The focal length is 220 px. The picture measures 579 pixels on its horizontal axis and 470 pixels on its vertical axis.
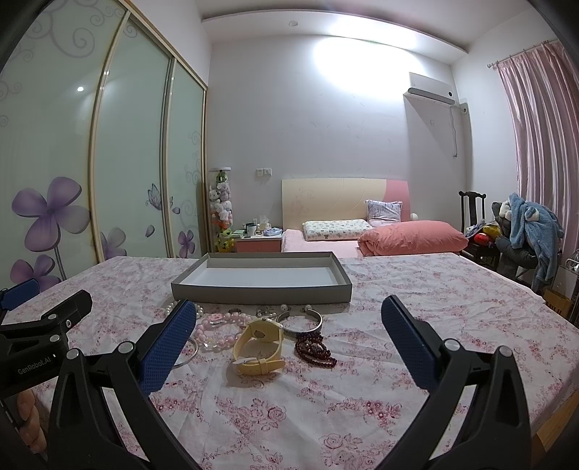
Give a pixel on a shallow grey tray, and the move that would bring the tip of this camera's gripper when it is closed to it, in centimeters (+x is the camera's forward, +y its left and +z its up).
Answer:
(261, 294), offset (23.3, 4.8, -6.2)

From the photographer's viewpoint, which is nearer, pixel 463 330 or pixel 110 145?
pixel 463 330

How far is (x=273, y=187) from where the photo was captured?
2.427m

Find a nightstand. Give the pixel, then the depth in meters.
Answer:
(259, 242), 2.170 meters

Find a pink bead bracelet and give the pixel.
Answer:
(217, 327)

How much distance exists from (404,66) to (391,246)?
106.56 inches

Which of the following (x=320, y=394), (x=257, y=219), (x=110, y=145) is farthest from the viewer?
(x=257, y=219)

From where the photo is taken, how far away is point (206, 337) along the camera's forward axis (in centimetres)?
27.3

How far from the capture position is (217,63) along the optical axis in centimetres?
213.4

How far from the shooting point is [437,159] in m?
2.327

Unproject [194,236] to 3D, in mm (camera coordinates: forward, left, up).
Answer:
(2160, 973, -19)

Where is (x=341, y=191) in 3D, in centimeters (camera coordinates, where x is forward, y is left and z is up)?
(235.5, -56.4, 47.1)

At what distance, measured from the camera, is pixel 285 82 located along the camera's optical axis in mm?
2199

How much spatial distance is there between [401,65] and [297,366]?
344.1 cm

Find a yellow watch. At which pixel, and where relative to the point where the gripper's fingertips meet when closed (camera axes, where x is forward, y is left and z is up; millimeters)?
(258, 345), offset (133, 42, -108)

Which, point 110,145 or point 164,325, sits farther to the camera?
point 110,145

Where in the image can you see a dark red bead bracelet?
(314, 349)

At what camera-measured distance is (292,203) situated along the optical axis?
2.386 m

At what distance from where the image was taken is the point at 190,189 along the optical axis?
205.1 centimetres

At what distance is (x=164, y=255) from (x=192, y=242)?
515mm

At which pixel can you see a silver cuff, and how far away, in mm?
[302, 320], 321 mm

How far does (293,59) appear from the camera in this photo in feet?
6.993

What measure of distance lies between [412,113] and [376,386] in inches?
120.23
